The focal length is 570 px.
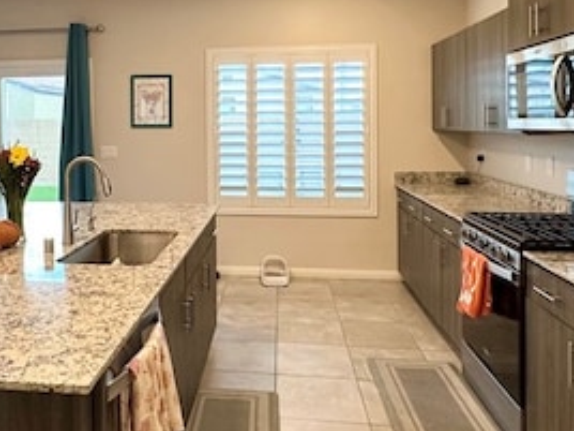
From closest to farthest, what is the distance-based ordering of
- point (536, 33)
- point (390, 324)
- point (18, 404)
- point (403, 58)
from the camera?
point (18, 404) → point (536, 33) → point (390, 324) → point (403, 58)

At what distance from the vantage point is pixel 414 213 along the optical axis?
464 centimetres

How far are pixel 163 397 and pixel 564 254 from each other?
172 centimetres

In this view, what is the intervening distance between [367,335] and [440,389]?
79 cm

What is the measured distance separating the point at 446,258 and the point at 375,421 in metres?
1.19

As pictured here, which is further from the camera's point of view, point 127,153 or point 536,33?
point 127,153

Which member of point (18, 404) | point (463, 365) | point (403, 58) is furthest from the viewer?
point (403, 58)

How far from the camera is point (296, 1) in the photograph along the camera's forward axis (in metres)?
5.01

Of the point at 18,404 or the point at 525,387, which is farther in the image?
the point at 525,387

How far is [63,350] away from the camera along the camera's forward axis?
1.33 metres

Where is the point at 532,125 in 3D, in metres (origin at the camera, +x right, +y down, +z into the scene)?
(1.22, -0.49, 3.08)

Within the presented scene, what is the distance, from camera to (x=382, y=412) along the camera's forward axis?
10.2ft

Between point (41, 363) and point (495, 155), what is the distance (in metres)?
4.20

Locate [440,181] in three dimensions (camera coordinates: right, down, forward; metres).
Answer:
(1.28, -0.35, 5.18)

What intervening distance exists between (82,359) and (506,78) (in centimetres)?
294

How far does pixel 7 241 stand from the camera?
7.56ft

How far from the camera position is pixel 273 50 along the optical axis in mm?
5053

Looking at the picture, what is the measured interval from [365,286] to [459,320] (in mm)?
1654

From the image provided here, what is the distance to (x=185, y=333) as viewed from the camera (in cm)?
256

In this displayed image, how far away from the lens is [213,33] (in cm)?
505

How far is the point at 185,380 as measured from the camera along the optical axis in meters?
2.60

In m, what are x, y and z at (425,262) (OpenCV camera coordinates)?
(0.93, 0.29, 4.32)

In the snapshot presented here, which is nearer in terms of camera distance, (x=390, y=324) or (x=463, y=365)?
(x=463, y=365)
